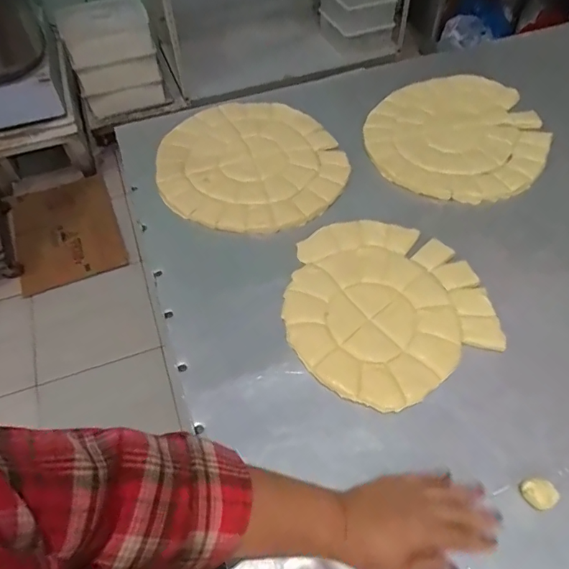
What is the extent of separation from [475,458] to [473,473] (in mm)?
16

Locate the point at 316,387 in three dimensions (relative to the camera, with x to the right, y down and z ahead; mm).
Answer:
(37, 121, 556)

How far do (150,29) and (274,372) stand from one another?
7.283 feet

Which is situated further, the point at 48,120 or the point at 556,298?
the point at 48,120

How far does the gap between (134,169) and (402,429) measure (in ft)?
2.646

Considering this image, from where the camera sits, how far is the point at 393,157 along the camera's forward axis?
0.812m

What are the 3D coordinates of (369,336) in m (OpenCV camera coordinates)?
(0.106, 0.065, 0.589)

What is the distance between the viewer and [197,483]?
35.6cm

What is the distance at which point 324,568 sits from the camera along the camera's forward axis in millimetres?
447

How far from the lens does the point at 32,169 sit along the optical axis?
2.260 meters

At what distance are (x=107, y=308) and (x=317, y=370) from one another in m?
1.345

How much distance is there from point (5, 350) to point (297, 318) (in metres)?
1.568

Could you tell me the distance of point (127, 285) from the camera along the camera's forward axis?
68.46 inches

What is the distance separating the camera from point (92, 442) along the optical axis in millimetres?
313

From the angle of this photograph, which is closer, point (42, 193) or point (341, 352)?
point (341, 352)

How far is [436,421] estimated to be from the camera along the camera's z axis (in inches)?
21.01

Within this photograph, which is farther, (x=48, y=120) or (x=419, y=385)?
(x=48, y=120)

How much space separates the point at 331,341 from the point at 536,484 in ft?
0.843

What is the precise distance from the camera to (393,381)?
0.559 m

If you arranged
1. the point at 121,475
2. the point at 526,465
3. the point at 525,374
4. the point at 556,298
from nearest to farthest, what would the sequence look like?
the point at 121,475, the point at 526,465, the point at 525,374, the point at 556,298

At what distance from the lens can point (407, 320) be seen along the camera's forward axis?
60.4 centimetres

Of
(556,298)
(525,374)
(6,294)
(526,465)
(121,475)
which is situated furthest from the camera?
(6,294)

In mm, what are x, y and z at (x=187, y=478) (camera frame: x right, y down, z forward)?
(-73, 145, 356)
